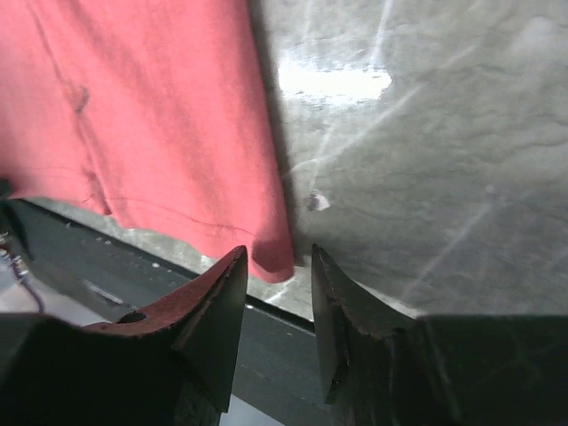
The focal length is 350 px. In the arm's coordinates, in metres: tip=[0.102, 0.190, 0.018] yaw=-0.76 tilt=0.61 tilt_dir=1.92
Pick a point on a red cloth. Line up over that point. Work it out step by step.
Red cloth: pixel (135, 120)
Where the gripper would land: (278, 254)
Error right in the picture: about -0.077 m
Error up in the picture: about 0.044 m
Picture right, in the arm's axes = (cos(yaw), sin(yaw)) = (cos(-0.76), sin(-0.76)) = (0.725, -0.689)
Picture up, in the arm's axes = (-sin(yaw), cos(yaw)) = (0.689, 0.725)
Move = error right * picture right + error up * picture up = -0.077 * (0.725, -0.689) + 0.044 * (0.689, 0.725) = (-0.026, 0.085) m
Target = tip + move = (0.102, 0.190) + (-0.026, 0.085) = (0.076, 0.275) m
Length of the move = sqrt((-0.026)^2 + 0.085^2) = 0.089 m
Lined up before moving (within 0.02 m)? 0.089 >= 0.02, so no
